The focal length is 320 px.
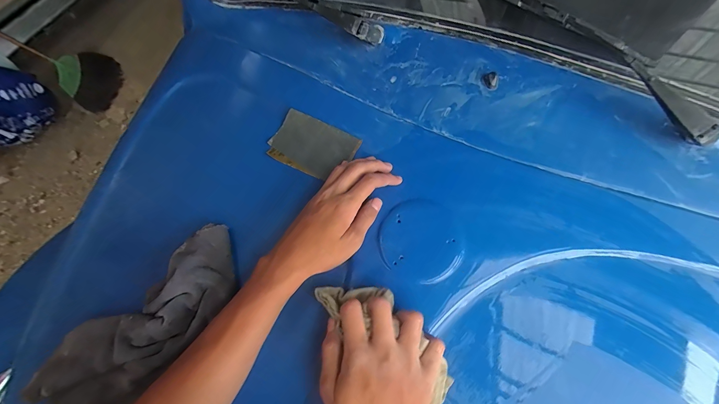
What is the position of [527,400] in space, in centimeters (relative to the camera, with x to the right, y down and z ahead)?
(16.2, 19.2, 30.8)

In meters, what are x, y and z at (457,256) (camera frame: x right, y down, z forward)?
(0.107, 0.059, 0.346)

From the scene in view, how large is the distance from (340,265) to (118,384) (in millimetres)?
284

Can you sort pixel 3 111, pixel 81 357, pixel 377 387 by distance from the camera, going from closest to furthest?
pixel 377 387 → pixel 81 357 → pixel 3 111

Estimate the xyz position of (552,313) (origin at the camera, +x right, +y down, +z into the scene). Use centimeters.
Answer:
(19.9, 11.5, 32.9)

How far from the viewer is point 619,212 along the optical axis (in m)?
0.35

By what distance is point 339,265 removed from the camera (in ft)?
1.14

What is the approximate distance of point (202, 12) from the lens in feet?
1.85

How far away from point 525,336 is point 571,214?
5.52 inches

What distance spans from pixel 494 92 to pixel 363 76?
171 millimetres

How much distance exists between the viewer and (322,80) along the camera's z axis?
0.45 m

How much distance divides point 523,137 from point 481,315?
21.1 cm

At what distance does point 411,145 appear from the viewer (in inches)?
15.37

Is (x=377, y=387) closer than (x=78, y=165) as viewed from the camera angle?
Yes

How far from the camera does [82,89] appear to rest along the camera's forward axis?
145.0 cm

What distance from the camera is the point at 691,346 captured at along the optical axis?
31.4 cm

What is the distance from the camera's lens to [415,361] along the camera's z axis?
28.3 cm

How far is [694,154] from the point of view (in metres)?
0.36

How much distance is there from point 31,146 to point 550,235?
83.08 inches

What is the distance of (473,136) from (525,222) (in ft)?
0.38

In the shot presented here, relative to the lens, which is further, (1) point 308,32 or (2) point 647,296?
(1) point 308,32

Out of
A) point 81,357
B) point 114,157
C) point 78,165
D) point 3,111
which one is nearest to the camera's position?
point 81,357

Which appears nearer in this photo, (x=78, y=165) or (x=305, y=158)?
(x=305, y=158)
